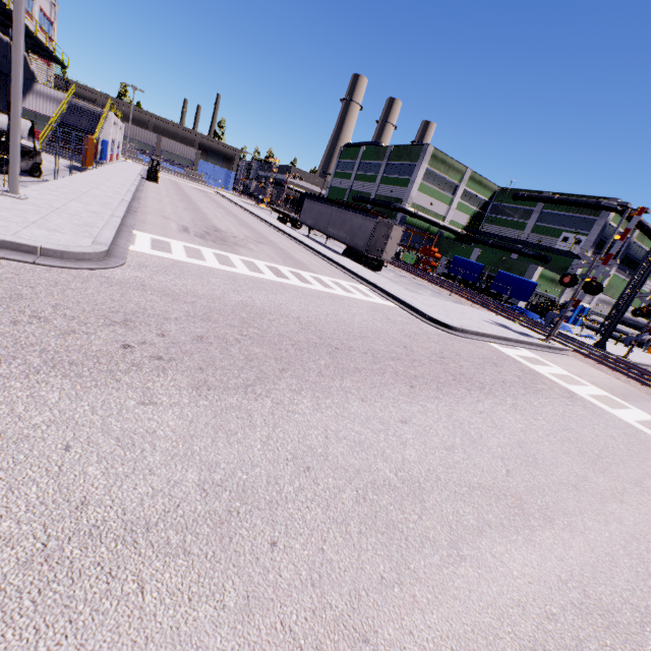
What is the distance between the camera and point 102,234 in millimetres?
8727

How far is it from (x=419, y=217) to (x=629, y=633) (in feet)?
152

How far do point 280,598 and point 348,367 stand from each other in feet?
14.8

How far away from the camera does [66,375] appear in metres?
3.83

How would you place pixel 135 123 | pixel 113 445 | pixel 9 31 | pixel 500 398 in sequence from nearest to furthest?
pixel 113 445 → pixel 500 398 → pixel 9 31 → pixel 135 123

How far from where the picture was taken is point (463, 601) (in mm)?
2867

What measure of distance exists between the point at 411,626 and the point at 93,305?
243 inches

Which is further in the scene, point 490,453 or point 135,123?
point 135,123

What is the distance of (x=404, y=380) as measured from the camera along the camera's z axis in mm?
7031

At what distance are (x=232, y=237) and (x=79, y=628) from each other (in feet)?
56.5

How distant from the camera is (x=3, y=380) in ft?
11.3

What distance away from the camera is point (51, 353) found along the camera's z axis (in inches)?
161

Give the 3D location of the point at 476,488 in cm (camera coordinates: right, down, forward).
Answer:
(204, 221, 440)

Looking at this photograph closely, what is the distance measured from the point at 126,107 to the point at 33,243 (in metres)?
89.2

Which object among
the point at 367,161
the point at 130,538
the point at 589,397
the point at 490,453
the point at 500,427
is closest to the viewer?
the point at 130,538

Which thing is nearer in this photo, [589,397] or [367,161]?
[589,397]

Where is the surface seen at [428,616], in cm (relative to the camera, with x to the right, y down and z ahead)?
(84, 237, 265)

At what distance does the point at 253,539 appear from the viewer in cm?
276

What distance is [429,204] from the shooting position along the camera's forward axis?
4631 cm

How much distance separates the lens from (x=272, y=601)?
238 cm

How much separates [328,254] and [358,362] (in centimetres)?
1646

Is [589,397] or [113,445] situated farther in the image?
[589,397]

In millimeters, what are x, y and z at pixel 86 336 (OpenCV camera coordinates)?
(-3444, 154, 4699)
